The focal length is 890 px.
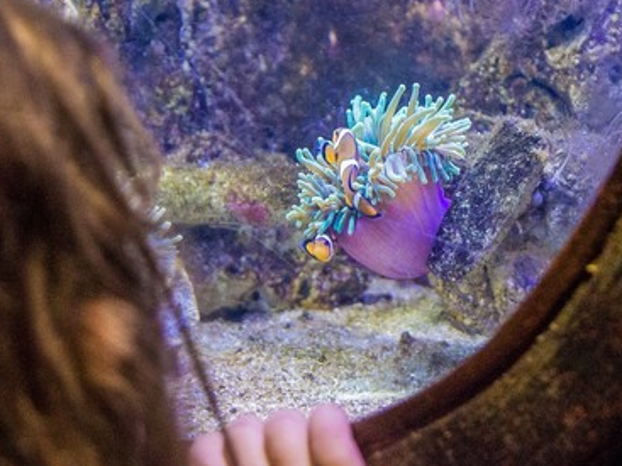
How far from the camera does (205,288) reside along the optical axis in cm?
425

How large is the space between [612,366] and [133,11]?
4347 millimetres

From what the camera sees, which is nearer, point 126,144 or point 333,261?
point 126,144

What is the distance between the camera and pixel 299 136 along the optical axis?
4941 millimetres

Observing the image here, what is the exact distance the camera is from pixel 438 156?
3383 millimetres

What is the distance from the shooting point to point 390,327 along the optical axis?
4.00m

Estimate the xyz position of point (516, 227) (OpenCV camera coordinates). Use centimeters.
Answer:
(73, -2, 315)

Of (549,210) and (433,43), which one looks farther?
(433,43)

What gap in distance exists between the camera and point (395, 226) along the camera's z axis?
3409 millimetres

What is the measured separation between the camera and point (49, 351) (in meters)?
0.51

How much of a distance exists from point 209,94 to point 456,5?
4.62ft

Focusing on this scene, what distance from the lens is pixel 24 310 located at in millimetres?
500

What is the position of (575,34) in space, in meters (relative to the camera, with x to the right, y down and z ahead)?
(1.20, -0.90, 3.99)

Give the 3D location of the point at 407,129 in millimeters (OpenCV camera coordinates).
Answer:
(373, -398, 3412)

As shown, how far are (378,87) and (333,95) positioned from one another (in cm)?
27

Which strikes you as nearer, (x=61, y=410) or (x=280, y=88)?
(x=61, y=410)

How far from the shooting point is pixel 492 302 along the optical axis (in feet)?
10.8

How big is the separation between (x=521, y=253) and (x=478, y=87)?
54.3 inches

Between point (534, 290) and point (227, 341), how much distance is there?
9.68 feet

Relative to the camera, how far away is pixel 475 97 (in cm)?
434

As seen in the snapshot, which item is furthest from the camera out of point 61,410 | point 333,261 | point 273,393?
point 333,261

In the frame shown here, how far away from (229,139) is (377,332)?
57.9 inches

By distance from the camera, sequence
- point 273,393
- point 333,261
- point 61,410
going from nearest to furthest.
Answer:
point 61,410 < point 273,393 < point 333,261
